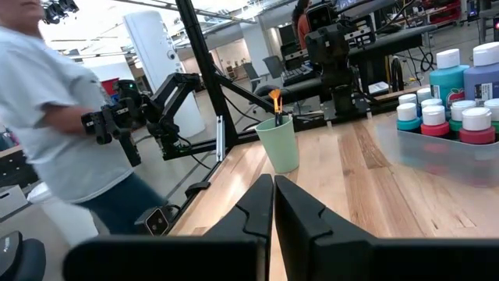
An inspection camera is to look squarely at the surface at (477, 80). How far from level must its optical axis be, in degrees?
5

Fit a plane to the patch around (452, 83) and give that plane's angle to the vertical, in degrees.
4

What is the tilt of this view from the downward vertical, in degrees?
72

